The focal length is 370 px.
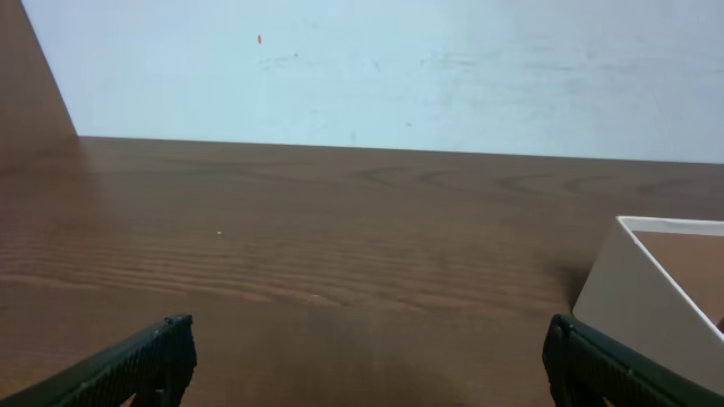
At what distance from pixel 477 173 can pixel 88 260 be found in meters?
0.494

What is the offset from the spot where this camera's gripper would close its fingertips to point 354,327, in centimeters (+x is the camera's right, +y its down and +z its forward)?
(-0.8, 6.9, 20.9)

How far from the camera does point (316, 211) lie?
452mm

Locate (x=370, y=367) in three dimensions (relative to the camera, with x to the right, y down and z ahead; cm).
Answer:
(0.4, 12.2, 27.3)

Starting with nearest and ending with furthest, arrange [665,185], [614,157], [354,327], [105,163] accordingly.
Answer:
[354,327]
[665,185]
[105,163]
[614,157]

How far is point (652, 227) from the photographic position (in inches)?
10.42

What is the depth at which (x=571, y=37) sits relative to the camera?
1.683 ft

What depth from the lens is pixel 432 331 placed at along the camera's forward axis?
30.3 centimetres

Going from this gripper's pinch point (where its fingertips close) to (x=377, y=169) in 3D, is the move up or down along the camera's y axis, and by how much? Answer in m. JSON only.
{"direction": "up", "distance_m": 0.086}

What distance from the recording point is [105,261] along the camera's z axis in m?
0.366

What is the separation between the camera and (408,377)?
26.8 cm

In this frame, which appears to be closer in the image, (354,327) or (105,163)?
(354,327)

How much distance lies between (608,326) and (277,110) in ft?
1.716

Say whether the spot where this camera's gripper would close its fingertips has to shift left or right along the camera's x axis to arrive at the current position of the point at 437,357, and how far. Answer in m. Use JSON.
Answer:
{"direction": "right", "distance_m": 0.056}

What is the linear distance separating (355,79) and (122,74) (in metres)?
0.379

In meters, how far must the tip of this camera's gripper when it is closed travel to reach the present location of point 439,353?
0.215

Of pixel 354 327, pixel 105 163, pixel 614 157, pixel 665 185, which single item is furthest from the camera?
pixel 614 157

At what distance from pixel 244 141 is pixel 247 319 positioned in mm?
399

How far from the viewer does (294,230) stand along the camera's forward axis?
420 millimetres

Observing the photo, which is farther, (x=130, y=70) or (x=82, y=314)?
(x=130, y=70)

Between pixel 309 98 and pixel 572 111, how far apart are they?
413 mm

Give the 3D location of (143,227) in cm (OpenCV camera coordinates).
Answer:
(-25.4, 2.7, 41.7)

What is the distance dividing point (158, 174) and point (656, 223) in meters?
0.579

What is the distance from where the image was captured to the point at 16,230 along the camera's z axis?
40.9cm

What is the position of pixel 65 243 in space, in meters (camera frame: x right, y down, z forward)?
(-0.323, 0.043, 0.390)

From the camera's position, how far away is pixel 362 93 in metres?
0.576

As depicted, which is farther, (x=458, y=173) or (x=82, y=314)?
(x=458, y=173)
